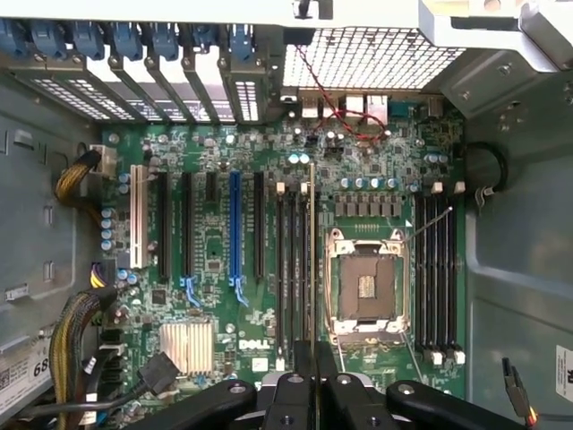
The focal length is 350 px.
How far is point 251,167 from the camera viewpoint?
0.314 m

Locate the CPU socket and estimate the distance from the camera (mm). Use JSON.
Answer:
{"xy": [367, 285], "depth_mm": 316}

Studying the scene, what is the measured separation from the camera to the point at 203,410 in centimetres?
8.2

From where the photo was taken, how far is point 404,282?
0.318 m

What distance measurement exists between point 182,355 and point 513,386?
0.791ft

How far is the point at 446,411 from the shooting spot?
0.082 metres

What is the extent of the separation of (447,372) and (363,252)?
13.6 centimetres

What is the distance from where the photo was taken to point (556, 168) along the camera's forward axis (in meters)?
0.219

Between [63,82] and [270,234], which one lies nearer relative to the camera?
[63,82]

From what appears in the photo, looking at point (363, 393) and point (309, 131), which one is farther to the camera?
point (309, 131)

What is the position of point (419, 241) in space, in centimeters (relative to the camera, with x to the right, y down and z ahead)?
(12.1, 2.0, 31.8)

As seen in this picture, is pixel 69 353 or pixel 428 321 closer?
pixel 69 353

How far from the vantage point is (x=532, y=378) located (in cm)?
24.0

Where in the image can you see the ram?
(312,260)

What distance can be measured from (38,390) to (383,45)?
1.048ft

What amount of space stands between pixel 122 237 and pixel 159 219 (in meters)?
0.039

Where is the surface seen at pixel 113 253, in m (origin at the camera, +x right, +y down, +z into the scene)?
(-0.150, 0.030, 0.305)

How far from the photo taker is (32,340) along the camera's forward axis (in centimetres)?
22.9

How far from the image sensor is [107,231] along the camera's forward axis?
0.297 metres
